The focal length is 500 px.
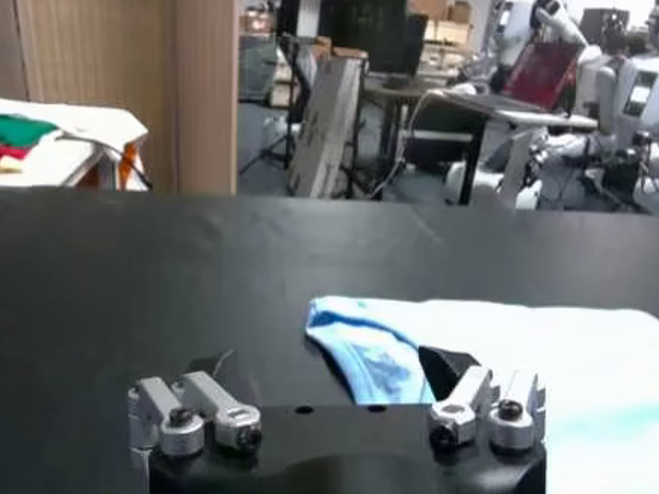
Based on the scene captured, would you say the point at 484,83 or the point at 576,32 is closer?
the point at 576,32

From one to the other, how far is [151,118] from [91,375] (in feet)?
5.606

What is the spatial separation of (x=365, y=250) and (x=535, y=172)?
1733 mm

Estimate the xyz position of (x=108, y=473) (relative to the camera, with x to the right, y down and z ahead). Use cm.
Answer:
(-12.0, 12.3, 26.5)

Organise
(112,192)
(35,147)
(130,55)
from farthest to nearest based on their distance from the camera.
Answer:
(130,55) → (35,147) → (112,192)

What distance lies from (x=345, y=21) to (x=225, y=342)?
2100 mm

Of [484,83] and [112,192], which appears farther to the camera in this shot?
[484,83]

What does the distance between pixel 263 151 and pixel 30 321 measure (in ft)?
11.430

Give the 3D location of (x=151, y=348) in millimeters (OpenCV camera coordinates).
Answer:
(-133, 75, 365)

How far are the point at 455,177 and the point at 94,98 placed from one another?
7.390 ft

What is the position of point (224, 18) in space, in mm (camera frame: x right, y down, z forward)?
(-303, -656, 1406)

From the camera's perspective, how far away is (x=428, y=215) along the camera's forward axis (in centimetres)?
68.0

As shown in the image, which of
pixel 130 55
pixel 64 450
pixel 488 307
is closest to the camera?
pixel 64 450

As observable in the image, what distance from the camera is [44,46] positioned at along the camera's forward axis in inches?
60.28

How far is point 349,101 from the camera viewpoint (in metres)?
2.510

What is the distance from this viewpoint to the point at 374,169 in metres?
2.644

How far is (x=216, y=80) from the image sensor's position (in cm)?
152.8

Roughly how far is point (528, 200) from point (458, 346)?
9.390ft

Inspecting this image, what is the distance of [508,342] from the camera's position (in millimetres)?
408

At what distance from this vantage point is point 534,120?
165.3cm

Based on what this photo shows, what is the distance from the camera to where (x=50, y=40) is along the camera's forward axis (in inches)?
60.48

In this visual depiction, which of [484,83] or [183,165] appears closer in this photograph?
[183,165]

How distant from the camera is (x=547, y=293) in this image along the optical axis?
51.3 cm
